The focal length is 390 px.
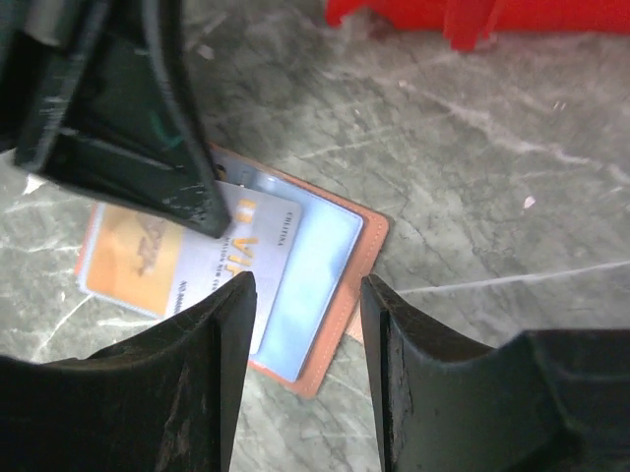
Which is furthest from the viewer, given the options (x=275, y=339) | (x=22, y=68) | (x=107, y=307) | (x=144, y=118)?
(x=107, y=307)

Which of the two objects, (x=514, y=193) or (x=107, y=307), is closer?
(x=514, y=193)

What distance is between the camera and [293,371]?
0.658 feet

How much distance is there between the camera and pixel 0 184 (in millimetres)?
249

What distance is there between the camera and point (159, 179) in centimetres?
17.0

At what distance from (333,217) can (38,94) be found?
0.123 metres

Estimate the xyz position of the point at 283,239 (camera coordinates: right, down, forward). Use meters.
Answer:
(-0.019, 0.003, 0.191)

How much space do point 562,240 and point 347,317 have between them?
10.4cm

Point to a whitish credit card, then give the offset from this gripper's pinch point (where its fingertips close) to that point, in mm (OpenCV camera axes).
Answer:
(261, 235), offset (-27, -16, 44)

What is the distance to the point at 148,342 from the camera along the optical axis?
0.274 feet

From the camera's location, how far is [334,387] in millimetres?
204

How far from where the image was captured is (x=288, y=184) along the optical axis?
193mm

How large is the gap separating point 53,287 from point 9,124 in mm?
148

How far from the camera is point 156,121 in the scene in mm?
157

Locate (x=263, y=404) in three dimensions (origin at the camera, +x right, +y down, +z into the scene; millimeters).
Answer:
(-33, 96, 215)

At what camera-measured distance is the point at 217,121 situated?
0.207 metres

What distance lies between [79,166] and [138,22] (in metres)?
0.063

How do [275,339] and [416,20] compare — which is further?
[275,339]
